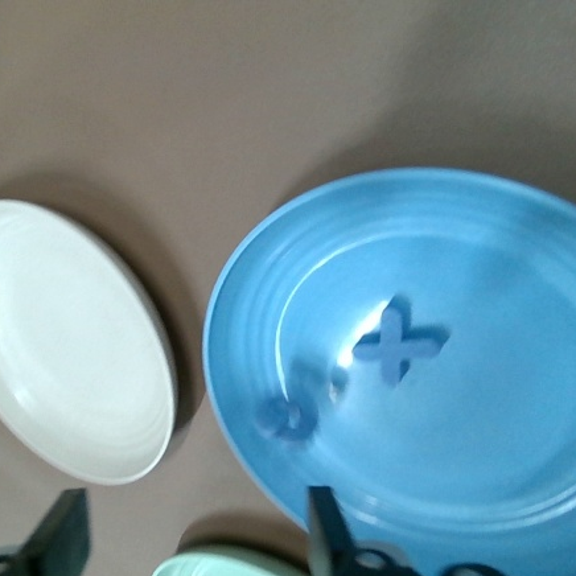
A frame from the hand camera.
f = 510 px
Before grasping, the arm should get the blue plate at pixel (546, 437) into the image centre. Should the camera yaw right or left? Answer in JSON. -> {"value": "right"}
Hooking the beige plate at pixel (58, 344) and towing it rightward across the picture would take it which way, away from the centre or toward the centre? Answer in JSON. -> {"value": "toward the centre"}
